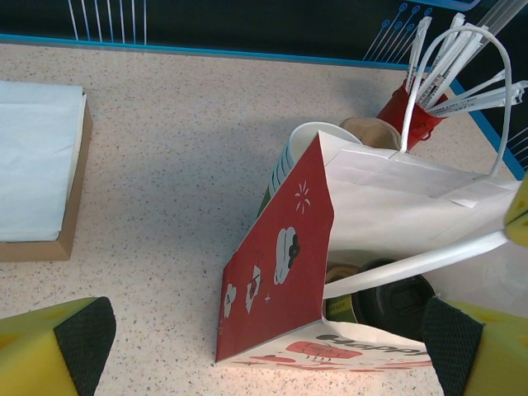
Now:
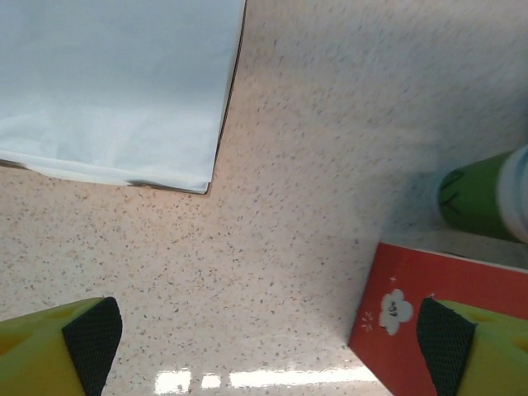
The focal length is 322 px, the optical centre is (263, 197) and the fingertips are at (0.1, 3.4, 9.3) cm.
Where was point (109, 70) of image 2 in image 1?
out of view
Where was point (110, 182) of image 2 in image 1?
out of view
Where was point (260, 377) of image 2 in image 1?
out of view
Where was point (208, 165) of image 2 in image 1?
[57, 219]
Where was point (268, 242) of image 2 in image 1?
[127, 286]
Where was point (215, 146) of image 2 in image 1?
[64, 206]
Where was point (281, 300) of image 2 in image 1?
[146, 334]
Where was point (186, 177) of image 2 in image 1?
[39, 231]
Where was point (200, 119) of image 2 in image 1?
[49, 189]
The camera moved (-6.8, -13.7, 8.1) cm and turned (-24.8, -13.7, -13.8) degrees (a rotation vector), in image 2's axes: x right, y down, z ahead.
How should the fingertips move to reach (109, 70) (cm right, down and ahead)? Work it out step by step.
Same point in image 1: out of view, so can't triangulate
Depth ≈ 24.2 cm
Right of the camera ≈ -11.8 cm
Down from the camera ≈ -9.7 cm
From the fingertips = (right, down, depth) - fingertips = (-11.8, -9.7, 24.2) - (0.1, 3.4, 9.3) = (-11.9, -13.1, 14.9) cm
Between the fingers? no
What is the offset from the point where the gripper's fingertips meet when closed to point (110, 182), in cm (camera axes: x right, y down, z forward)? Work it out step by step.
Same point in image 1: out of view, so can't triangulate
Depth ≈ 26.0 cm
Right of the camera = (x - centre x) × depth / focal length = (110 - 263) × 26.0 / 322 = -12.4 cm
Down from the camera = (y - centre y) × depth / focal length = (182 - 197) × 26.0 / 322 = -1.2 cm
From the fingertips = (right, down, depth) - fingertips = (-12.4, -1.2, 26.0) - (0.1, 3.4, 9.3) = (-12.5, -4.6, 16.7) cm
Between the fingers? no
